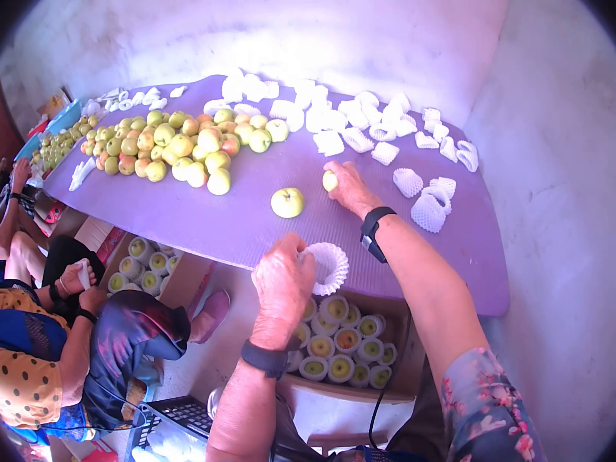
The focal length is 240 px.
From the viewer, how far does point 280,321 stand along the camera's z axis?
25.8cm

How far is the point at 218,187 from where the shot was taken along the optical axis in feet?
1.648

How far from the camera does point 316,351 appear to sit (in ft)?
2.037

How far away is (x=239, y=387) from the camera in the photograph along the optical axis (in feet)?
0.741

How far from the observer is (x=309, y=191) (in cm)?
53.1

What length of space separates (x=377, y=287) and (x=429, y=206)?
0.687 ft

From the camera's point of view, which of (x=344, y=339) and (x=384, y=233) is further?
(x=344, y=339)

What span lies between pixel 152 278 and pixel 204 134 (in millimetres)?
515

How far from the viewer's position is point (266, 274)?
0.285 m

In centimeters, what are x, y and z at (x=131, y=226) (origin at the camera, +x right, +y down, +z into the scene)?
(-44.3, -1.6, 47.2)

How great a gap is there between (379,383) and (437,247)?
461 mm

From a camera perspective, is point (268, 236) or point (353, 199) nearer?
point (353, 199)

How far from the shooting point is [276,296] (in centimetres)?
26.8

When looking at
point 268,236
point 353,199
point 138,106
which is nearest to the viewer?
point 353,199

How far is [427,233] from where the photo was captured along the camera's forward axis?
0.484 metres

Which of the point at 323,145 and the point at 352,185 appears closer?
the point at 352,185

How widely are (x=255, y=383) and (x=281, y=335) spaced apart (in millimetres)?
69

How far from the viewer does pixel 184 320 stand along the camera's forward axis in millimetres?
525

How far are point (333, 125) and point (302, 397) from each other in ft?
2.764

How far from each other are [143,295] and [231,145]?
0.425 metres

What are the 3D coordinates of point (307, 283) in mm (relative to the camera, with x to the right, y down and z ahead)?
(-1, 64, 284)

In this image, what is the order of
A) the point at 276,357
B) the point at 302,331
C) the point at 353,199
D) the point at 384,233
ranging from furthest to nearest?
the point at 302,331 > the point at 353,199 > the point at 384,233 > the point at 276,357

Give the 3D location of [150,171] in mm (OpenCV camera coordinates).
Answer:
(-418, -162, 513)
